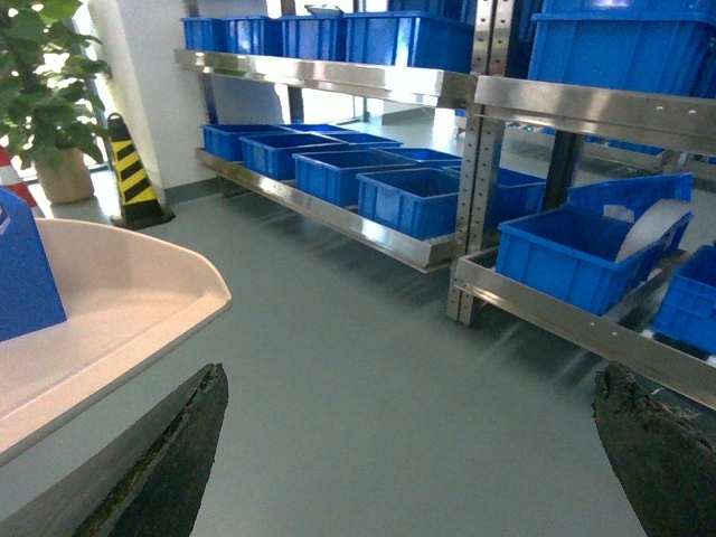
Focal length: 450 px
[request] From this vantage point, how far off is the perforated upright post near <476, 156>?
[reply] around 57.2 in
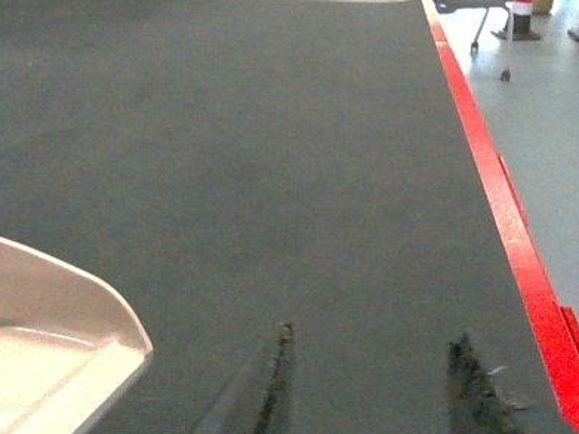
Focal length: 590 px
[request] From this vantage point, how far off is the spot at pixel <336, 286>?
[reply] around 19.4 in
